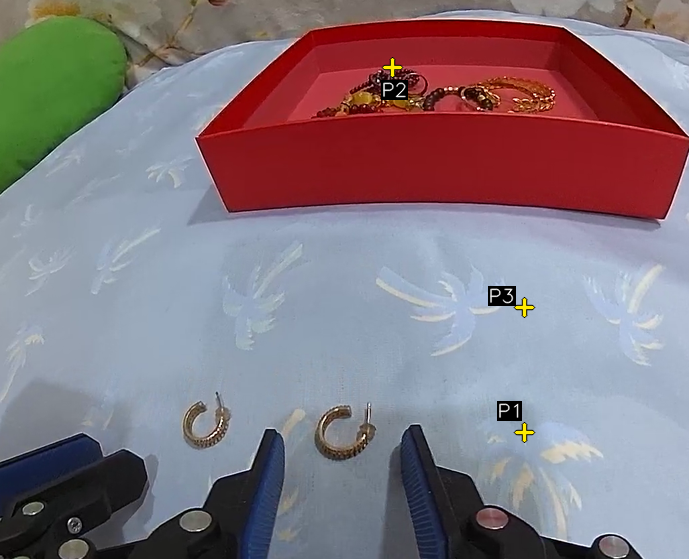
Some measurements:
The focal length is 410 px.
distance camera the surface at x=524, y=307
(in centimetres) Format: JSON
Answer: {"estimate_cm": 14.7}
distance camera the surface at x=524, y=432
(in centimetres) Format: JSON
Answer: {"estimate_cm": 11.4}
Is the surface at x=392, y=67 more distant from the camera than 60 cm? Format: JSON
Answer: {"estimate": false}
